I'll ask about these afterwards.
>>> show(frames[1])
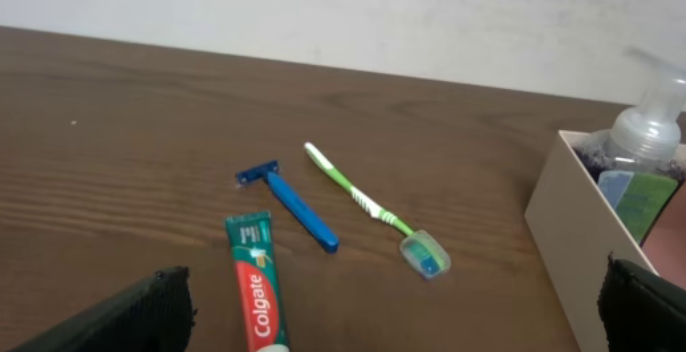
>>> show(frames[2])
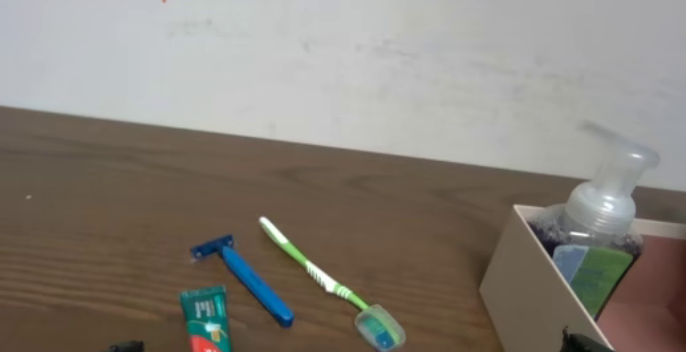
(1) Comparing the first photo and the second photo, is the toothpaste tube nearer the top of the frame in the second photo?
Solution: no
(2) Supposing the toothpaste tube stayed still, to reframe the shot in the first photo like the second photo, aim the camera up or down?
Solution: up
